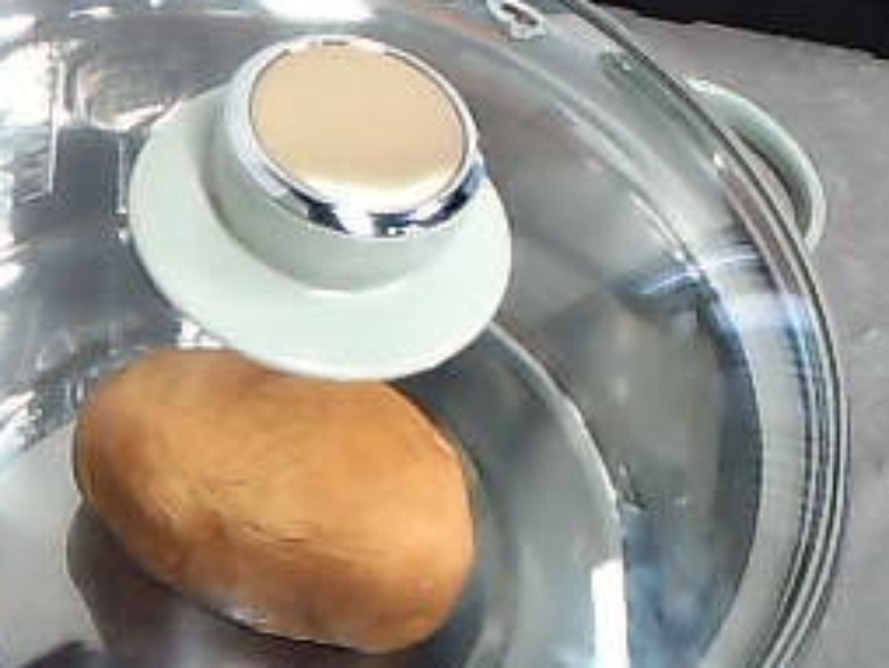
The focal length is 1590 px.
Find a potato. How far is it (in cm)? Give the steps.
Pixel: (292, 501)
Edge pixels: (74, 457), (475, 539)
Apparent size = sqrt((475 - 74)^2 + (539 - 457)^2) = 409 px
Real size: about 9.0 cm
Depth = focal length * real size / apparent size = 1590 * 9.0 / 409 = 35.0 cm
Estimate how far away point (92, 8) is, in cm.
36.2
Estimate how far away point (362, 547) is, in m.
0.346
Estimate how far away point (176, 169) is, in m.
0.294
